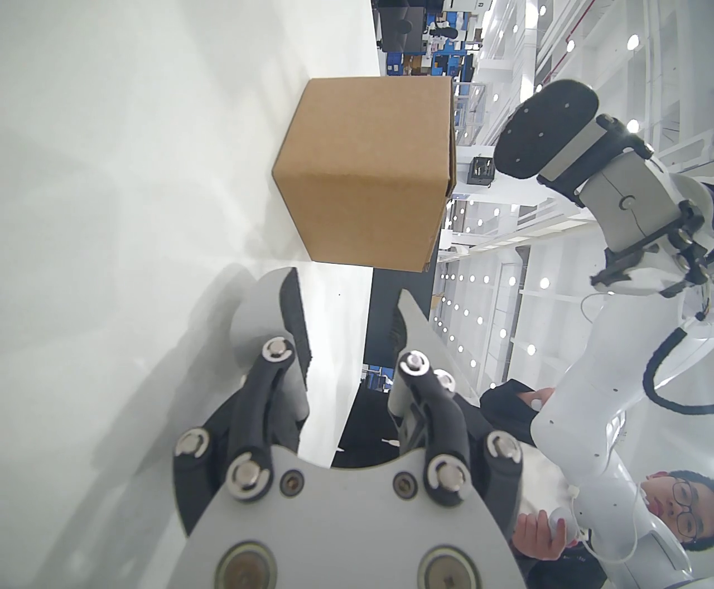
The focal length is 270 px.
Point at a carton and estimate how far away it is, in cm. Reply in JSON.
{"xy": [367, 179], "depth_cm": 12.0}
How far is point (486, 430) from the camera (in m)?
0.07
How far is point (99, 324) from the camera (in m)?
0.06
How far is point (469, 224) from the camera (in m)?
7.12
